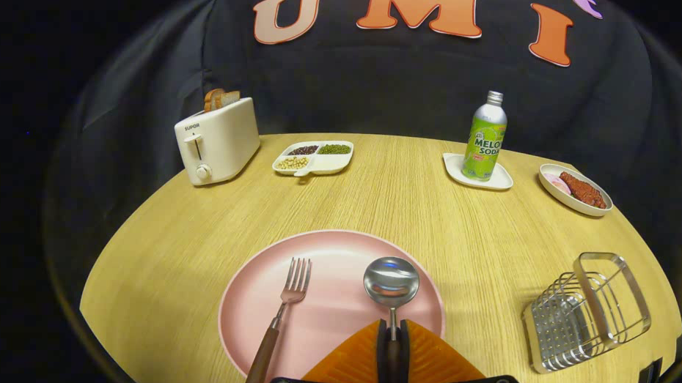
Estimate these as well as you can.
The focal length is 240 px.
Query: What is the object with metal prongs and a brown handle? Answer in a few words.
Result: A fork
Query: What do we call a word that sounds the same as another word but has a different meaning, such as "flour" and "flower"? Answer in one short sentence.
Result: Such a word is called a homophone.
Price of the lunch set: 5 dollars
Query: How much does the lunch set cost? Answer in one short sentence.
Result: The lunch set costs 5 dollars.
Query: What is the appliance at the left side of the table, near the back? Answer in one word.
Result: Toaster
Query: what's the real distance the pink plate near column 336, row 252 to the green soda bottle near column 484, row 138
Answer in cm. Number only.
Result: 31.5
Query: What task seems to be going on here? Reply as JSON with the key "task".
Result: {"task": "placing or picking up a spoon at a plate"}
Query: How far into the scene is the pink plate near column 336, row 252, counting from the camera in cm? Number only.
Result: 26.1
